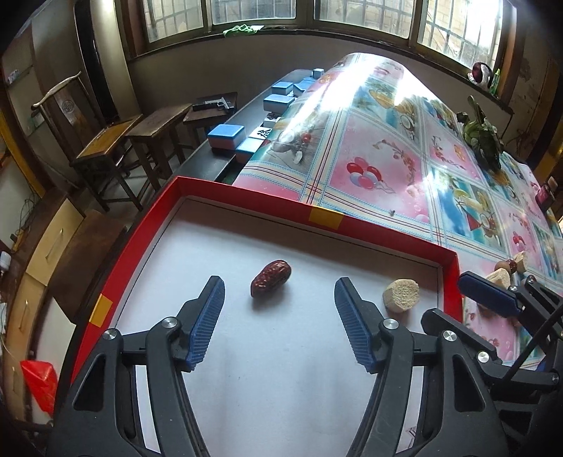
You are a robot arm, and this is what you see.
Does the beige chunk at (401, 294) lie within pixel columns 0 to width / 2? no
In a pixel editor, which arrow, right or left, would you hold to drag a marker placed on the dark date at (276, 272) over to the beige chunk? right
